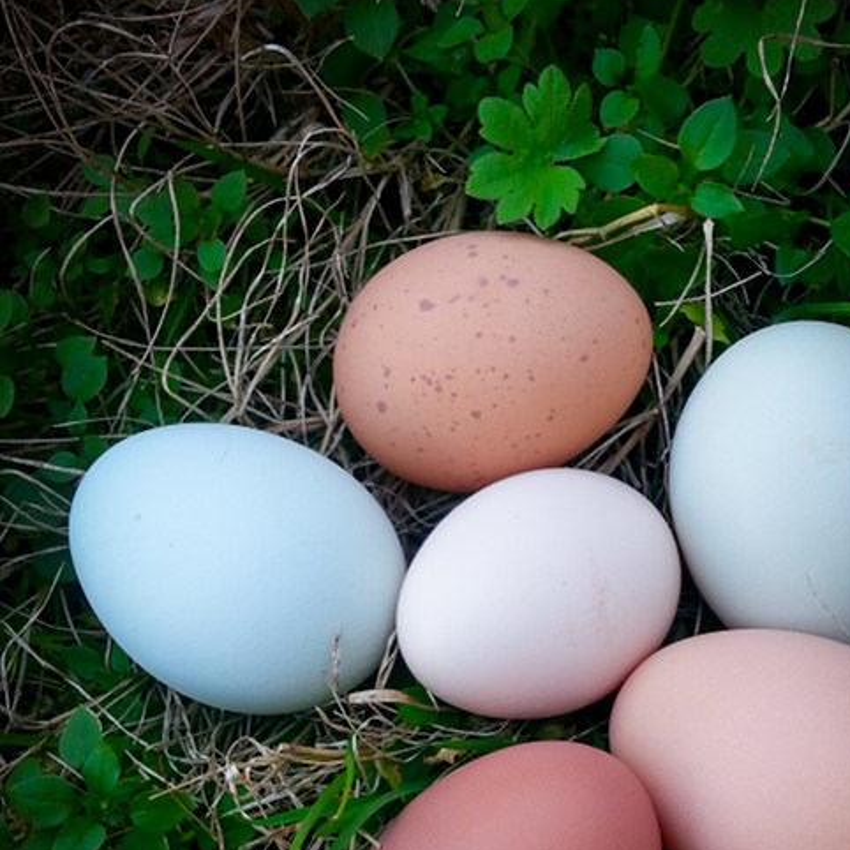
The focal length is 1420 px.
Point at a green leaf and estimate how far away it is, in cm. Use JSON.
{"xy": [535, 150], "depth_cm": 23.9}
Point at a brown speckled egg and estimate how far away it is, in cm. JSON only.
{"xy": [812, 783], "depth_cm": 21.3}
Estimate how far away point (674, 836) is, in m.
0.226
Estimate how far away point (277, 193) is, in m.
0.267
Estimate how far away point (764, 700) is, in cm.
21.9
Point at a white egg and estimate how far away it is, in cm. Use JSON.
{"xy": [235, 565], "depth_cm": 22.6}
